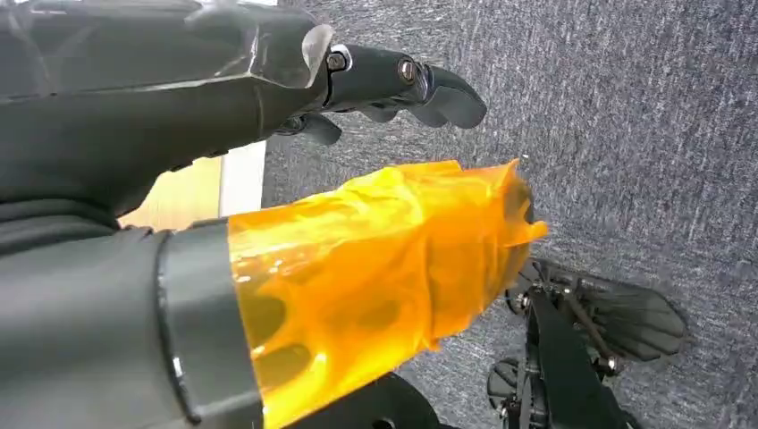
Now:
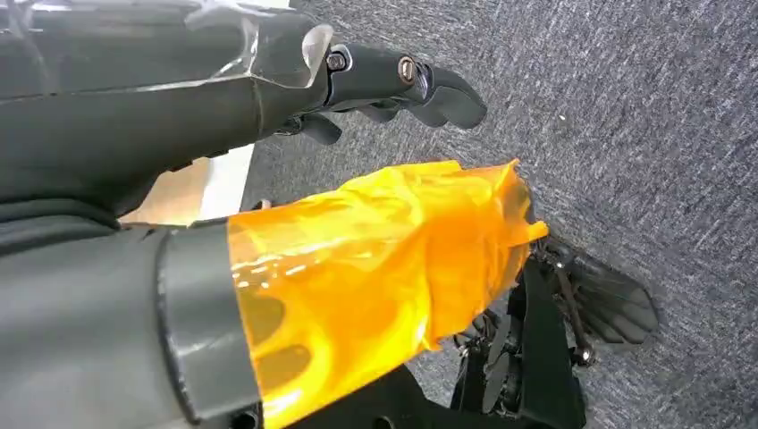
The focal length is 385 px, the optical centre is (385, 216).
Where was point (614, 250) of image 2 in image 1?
[616, 264]
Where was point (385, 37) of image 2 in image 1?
[357, 132]
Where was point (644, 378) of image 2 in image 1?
[699, 392]
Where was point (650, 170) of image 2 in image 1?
[619, 179]
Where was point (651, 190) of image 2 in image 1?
[627, 198]
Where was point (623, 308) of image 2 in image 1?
[646, 319]
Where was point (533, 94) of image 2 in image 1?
[494, 143]
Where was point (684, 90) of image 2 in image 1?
[620, 105]
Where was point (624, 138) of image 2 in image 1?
[586, 158]
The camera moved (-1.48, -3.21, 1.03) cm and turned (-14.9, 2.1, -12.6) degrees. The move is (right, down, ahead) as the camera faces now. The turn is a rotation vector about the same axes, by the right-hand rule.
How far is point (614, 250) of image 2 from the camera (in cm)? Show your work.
Same point in image 1: (616, 264)
Lens distortion: small
Without the rotation = (616, 264) rotated by (14.9, -2.1, 12.6) degrees = (590, 210)
Disparity in y = 210 - 250 = -40 px
Pixels from centre = 210 - 216 = -6 px
Depth = (focal length × move down - pixels from centre × move ahead) / disparity = (385 × (-3.21) - (-6) × 1.03) / (-40) = (-1235.85 - (-6.18)) / (-40) = -1229.67 / (-40) = 30.7 cm
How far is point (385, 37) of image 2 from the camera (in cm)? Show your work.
Same point in image 1: (357, 132)
Lens distortion: small
Without the rotation = (357, 132) rotated by (14.9, -2.1, 12.6) degrees = (372, 12)
Disparity in y = 12 - 37 = -25 px
Pixels from centre = 12 - 216 = -204 px
Depth = (focal length × move down - pixels from centre × move ahead) / disparity = (385 × (-3.21) - (-204) × 1.03) / (-25) = (-1235.85 - (-210.12)) / (-25) = -1025.73 / (-25) = 41.0 cm
